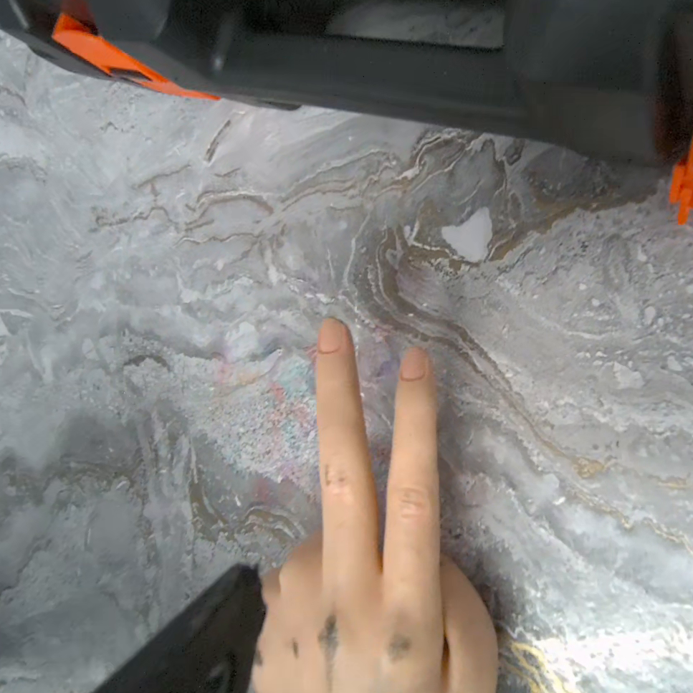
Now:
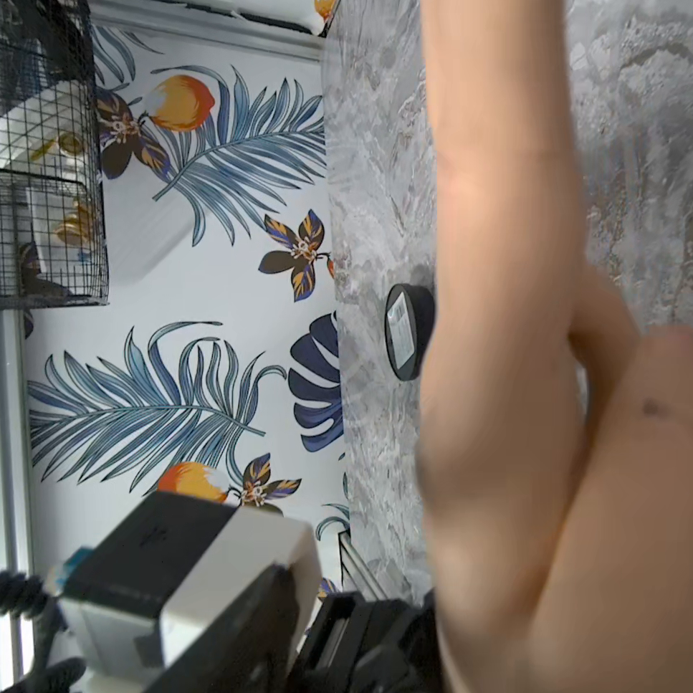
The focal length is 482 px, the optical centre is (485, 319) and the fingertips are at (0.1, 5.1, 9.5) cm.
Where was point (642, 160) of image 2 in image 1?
[151, 439]
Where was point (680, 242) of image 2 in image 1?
[187, 503]
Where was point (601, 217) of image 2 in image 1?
[130, 485]
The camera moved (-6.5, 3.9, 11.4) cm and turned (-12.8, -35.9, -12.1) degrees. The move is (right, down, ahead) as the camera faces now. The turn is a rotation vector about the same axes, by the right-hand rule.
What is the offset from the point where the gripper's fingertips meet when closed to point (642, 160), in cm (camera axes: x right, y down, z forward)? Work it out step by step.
Match in image 1: (151, 439)
Lens distortion: small
Without the rotation = (151, 439) rotated by (12.8, 35.9, 12.1) degrees = (493, 286)
Parallax in x = 493 - 642 = -149 px
Pixels from centre = 493 - 485 = 8 px
Depth = (focal length * move right - pixels from centre * move ahead) / parallax = (482 * (-6.5) - 8 * 11.4) / (-149) = (-3133 - 91.2) / (-149) = -3224.2 / (-149) = 21.6 cm
Right of the camera ≈ 7.1 cm
Down from the camera ≈ -6.6 cm
From the fingertips = (right, down, depth) - fingertips = (7.1, -6.6, 21.6) - (0.1, 5.1, 9.5) = (7.0, -11.7, 12.1) cm
Between the fingers? no
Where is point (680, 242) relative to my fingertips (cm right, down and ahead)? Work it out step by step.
Match in image 1: (187, 503)
Lens distortion: small
Without the rotation = (187, 503) rotated by (12.8, 35.9, 12.1) degrees = (509, 343)
Parallax in x = 509 - 680 = -171 px
Pixels from centre = 509 - 485 = 24 px
Depth = (focal length * move right - pixels from centre * move ahead) / parallax = (482 * (-6.5) - 24 * 11.4) / (-171) = (-3133 - 273.6) / (-171) = -3406.6 / (-171) = 19.9 cm
Right of the camera ≈ 8.1 cm
Down from the camera ≈ -3.0 cm
From the fingertips = (right, down, depth) - fingertips = (8.1, -3.0, 19.9) - (0.1, 5.1, 9.5) = (8.0, -8.1, 10.4) cm
Between the fingers? no
